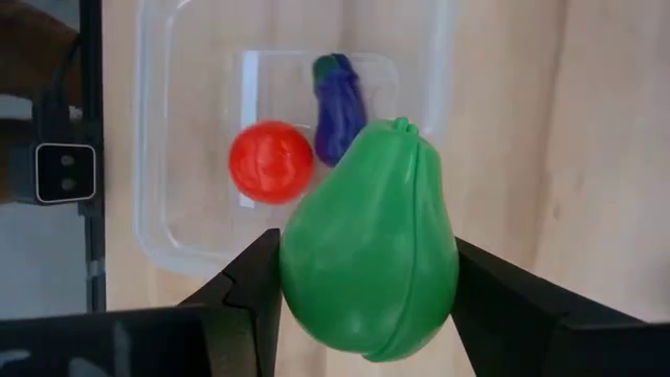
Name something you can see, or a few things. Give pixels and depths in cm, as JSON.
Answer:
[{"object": "light green pear-shaped toy", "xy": [369, 254], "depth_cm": 7.6}, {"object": "purple eggplant", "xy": [337, 96], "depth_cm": 20.7}]

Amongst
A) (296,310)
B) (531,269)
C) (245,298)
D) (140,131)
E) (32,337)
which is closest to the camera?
(32,337)

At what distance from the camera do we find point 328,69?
0.211 metres

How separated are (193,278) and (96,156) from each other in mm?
126

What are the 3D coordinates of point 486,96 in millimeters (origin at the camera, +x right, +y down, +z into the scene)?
(100, -61, 218)

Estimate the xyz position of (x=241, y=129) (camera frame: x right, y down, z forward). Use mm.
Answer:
(-68, -46, 253)

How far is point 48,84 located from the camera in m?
0.253

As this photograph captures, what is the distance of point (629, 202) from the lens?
0.682 ft

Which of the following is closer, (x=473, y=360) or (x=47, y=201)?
(x=473, y=360)

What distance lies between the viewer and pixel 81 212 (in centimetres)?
28.9

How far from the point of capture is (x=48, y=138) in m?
0.242

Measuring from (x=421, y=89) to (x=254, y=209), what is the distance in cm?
14.7

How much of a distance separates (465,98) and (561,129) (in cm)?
6.2

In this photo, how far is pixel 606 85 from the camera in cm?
20.4

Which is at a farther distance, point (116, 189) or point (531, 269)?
point (116, 189)

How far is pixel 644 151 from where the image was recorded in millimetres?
203

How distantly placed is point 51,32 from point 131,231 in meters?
0.169

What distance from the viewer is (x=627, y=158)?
0.206 m
